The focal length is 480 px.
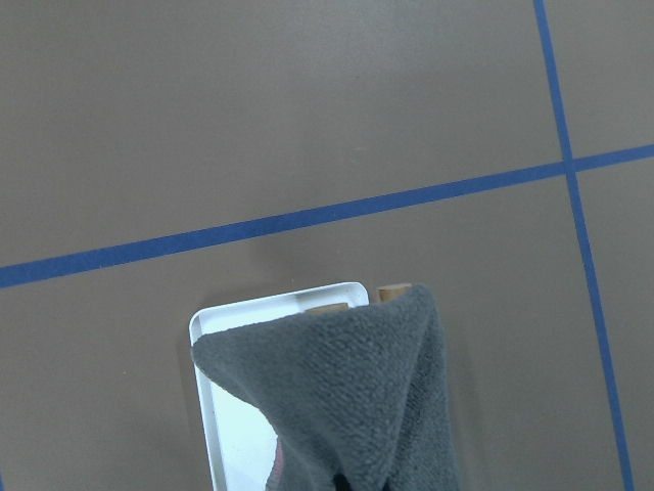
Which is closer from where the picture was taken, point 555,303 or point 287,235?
point 287,235

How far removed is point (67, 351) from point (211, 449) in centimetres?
9.1

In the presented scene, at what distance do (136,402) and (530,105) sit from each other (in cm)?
32.8

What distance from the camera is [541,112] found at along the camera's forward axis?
0.354 meters

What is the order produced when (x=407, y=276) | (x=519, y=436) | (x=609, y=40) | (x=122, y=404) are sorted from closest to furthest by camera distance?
(x=122, y=404) → (x=407, y=276) → (x=519, y=436) → (x=609, y=40)

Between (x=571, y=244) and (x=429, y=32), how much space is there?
188 mm

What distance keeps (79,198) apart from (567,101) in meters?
0.345

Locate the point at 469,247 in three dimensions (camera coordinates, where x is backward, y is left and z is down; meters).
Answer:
(-0.327, -0.097, -0.001)

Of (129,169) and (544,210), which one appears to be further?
(544,210)

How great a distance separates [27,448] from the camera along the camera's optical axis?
23.0 cm

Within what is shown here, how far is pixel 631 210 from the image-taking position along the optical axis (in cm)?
38.3

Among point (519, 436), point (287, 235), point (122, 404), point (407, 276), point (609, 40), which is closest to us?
point (122, 404)

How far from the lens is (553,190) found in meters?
0.355

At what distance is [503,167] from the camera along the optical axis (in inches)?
13.36

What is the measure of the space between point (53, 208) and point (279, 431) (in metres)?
0.169

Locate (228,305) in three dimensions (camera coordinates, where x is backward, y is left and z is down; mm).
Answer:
(-264, 55, 32)

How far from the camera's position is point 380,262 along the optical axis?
0.991ft

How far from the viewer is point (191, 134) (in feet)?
0.866

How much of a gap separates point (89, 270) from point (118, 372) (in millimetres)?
55

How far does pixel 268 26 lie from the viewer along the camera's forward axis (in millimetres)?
282

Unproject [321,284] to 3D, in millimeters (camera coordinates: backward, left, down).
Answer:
(-287, 4, 22)

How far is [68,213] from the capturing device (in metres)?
0.241
